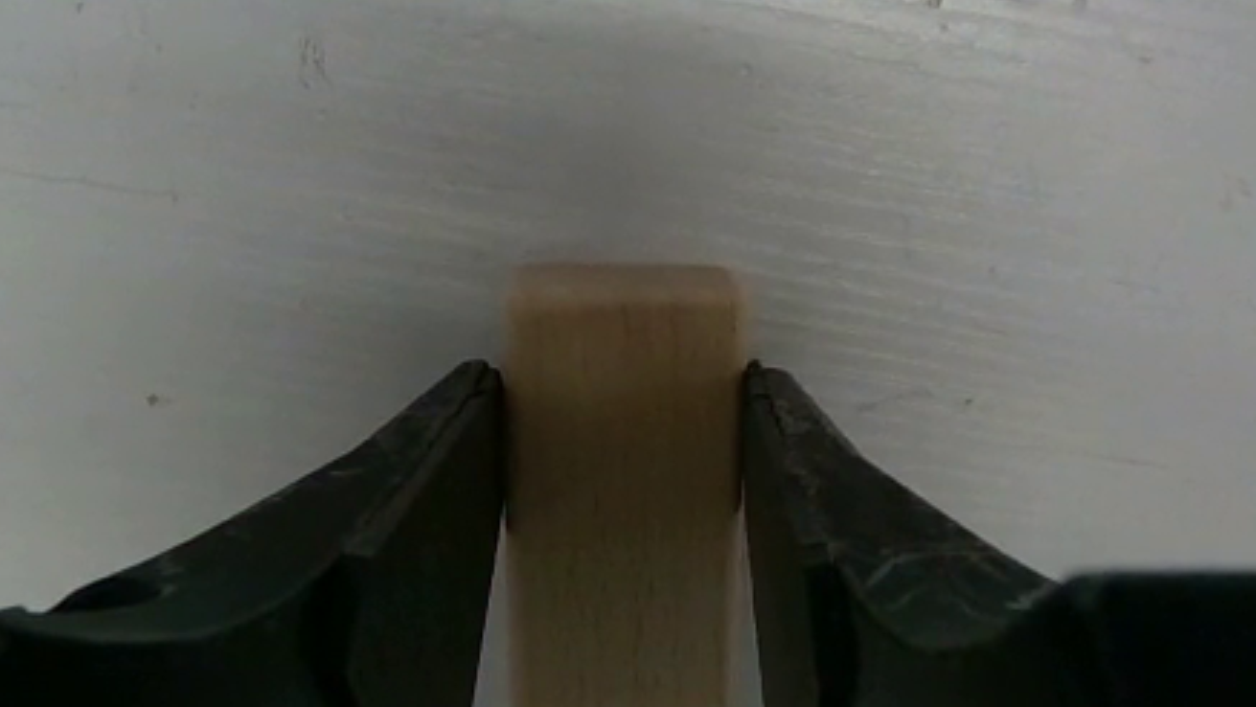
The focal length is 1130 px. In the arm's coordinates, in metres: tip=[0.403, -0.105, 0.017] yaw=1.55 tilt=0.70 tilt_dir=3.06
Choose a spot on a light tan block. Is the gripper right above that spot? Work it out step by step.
Light tan block: at (622, 530)
Spot straight below the gripper: (621, 393)
Gap right in the picture ~ -0.001 m
Gap up in the picture ~ -0.015 m
Picture right, in the arm's axes = (cos(yaw), sin(yaw)) = (cos(1.55), sin(1.55)) = (0.021, 1.000)
Picture up, in the arm's axes = (-sin(yaw), cos(yaw)) = (-1.000, 0.021)
Move = gap right * picture right + gap up * picture up = -0.001 * (0.021, 1.000) + (-0.015) * (-1.000, 0.021) = (0.015, -0.001) m
Target = tip + move = (0.403, -0.105) + (0.015, -0.001) = (0.418, -0.106) m
Distance to move = sqrt(0.015**2 + (-0.001)**2) = 0.015 m
Lined up (within 0.02 m)? 0.015 < 0.02, so yes
